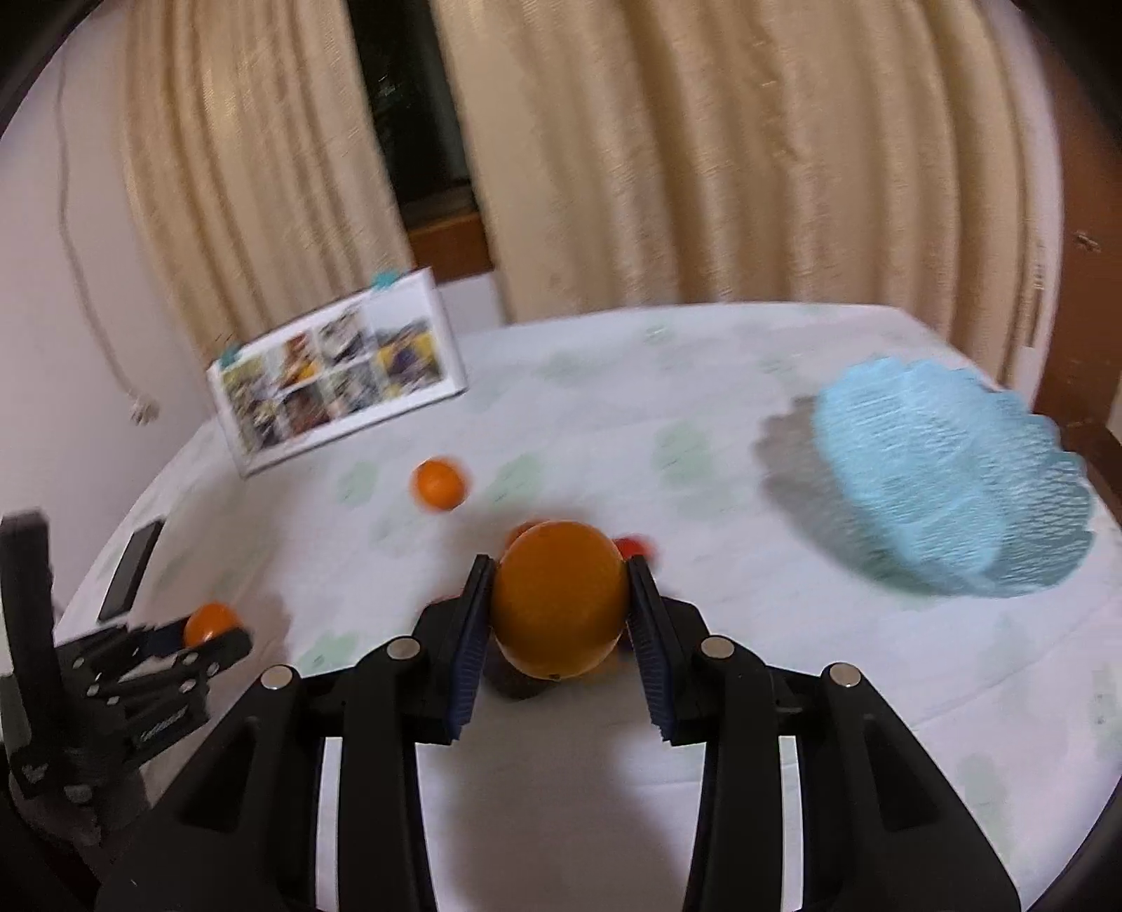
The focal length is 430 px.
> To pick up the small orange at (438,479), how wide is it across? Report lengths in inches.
approx. 1.4 inches
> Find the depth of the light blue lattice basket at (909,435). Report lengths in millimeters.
approx. 240 millimeters
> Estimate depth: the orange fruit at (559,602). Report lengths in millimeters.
approx. 97 millimeters
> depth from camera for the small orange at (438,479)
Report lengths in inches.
approx. 11.5 inches
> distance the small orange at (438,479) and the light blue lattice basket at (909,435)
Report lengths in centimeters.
approx. 34.8 centimeters
